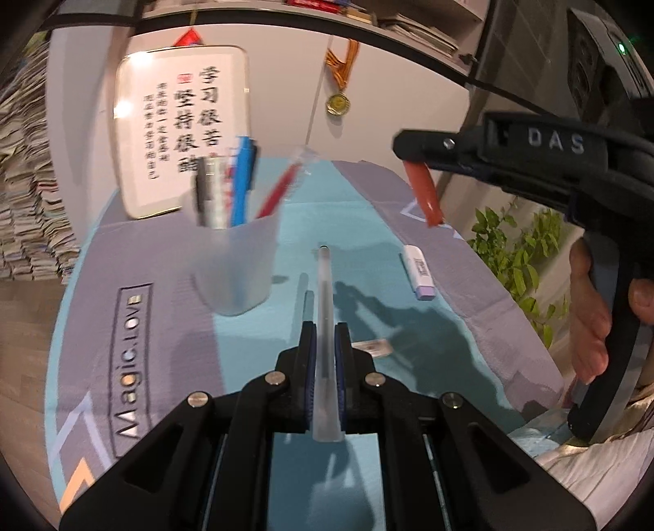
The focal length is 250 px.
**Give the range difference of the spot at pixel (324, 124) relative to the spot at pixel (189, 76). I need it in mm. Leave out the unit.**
393

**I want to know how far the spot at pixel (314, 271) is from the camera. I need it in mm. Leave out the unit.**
269

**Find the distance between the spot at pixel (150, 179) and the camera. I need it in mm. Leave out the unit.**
251

